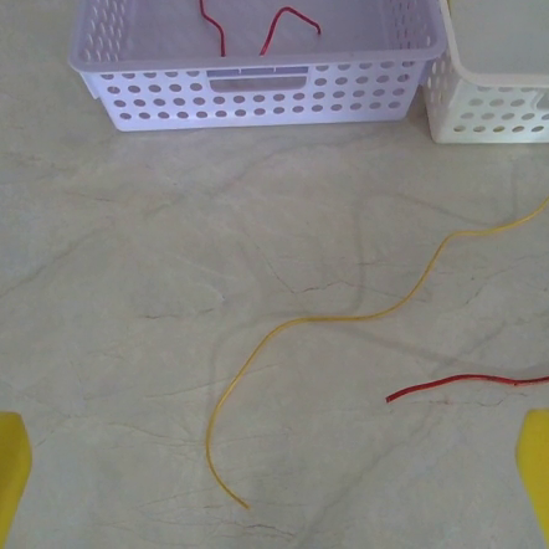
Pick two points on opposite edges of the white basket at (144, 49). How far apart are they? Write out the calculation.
True size: about 25.0 cm
Edge pixels: (72, 41), (444, 41)
Size in the image = 444 - 72 = 372 px
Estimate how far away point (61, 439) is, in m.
0.302
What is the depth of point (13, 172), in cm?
38.5
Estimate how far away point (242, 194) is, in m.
0.372
